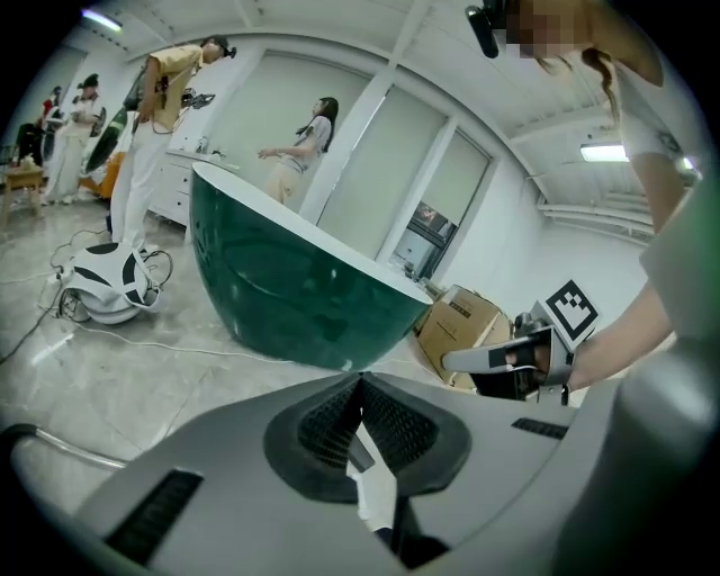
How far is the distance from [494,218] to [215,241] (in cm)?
282.2

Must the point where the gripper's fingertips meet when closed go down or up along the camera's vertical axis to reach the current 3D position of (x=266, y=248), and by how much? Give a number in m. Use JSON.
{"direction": "up", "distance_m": 0.174}

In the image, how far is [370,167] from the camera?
1683 millimetres

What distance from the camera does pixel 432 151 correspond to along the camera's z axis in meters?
1.592

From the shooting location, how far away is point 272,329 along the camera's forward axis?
616 mm

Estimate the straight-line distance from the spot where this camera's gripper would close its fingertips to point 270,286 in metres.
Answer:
0.507

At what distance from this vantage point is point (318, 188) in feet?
5.355

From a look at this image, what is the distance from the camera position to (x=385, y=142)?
1583mm

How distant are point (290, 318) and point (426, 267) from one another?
7.131ft

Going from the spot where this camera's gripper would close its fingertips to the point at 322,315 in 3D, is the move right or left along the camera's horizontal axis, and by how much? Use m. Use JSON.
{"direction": "left", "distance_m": 0.139}

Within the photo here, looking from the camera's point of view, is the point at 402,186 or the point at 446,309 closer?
the point at 446,309

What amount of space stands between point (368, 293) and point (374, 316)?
4.40 inches

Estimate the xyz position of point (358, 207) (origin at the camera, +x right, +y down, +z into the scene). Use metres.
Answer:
(0.000, -0.941, 1.844)

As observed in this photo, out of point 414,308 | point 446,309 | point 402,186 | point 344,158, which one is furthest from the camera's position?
point 402,186

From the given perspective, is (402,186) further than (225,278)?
Yes

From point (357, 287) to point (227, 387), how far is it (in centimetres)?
60.5

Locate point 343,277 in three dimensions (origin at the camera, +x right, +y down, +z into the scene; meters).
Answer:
(-0.047, -0.038, 0.544)

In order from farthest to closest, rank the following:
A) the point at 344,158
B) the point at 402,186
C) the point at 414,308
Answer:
the point at 402,186 → the point at 344,158 → the point at 414,308

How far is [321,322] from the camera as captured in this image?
0.622 meters

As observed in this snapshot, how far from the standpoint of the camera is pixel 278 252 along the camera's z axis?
47.0 cm

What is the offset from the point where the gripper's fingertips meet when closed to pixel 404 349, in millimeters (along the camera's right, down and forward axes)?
(382, 457, 1259)

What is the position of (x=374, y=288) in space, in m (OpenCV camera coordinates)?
(0.054, -0.002, 0.585)

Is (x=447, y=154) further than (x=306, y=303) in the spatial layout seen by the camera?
Yes

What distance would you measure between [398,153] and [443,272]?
1.579 meters

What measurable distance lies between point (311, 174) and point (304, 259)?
1730mm

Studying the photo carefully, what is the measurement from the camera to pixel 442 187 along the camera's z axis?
185.2 centimetres

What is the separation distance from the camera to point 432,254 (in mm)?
2284
